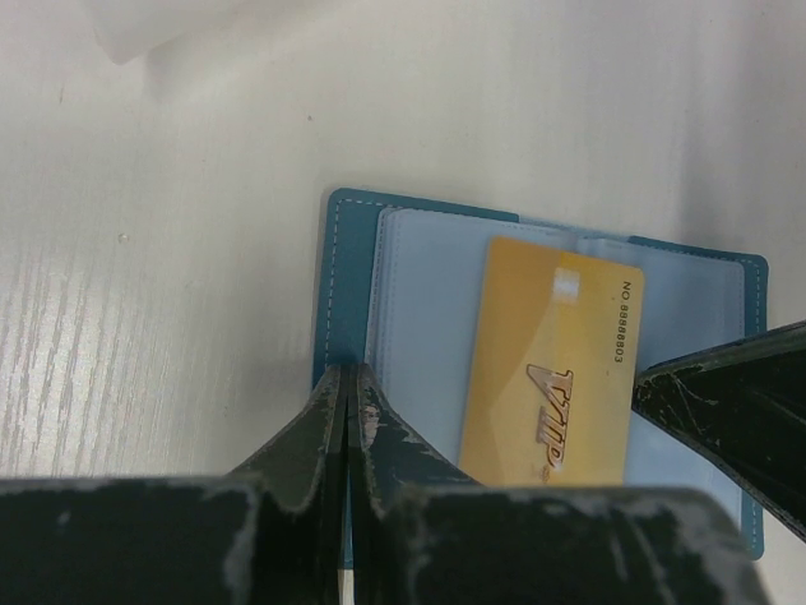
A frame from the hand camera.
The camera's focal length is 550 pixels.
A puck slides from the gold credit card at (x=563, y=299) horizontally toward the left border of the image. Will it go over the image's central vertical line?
yes
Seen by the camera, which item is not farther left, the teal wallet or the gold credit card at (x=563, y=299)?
the gold credit card
